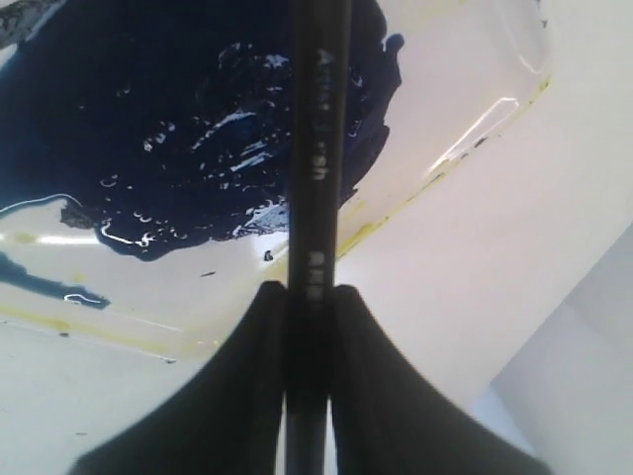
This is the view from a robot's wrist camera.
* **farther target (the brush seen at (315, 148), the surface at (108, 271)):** The surface at (108, 271)
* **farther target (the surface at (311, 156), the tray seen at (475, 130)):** The tray seen at (475, 130)
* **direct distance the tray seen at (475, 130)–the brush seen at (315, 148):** 18.6 centimeters
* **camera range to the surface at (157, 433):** 6.3 centimeters
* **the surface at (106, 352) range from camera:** 25.9 centimeters
